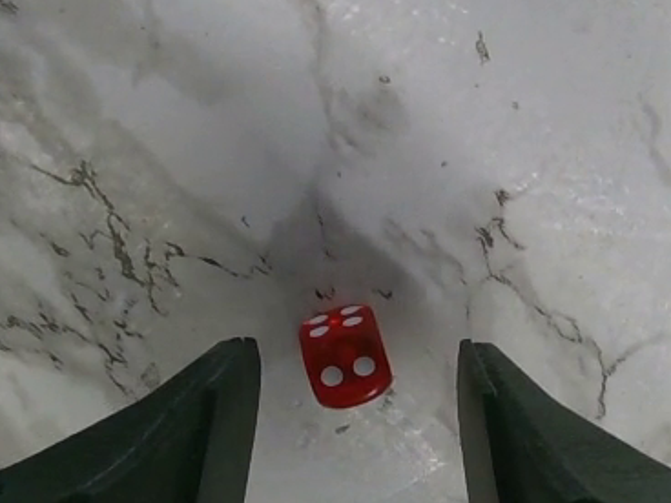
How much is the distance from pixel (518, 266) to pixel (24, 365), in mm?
about 116mm
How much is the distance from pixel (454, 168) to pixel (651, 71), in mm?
about 50mm
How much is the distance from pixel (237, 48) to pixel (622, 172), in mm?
about 91mm
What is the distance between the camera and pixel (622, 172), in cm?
about 16cm
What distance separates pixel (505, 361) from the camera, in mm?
about 124mm
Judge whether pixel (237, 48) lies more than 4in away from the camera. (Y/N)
Y
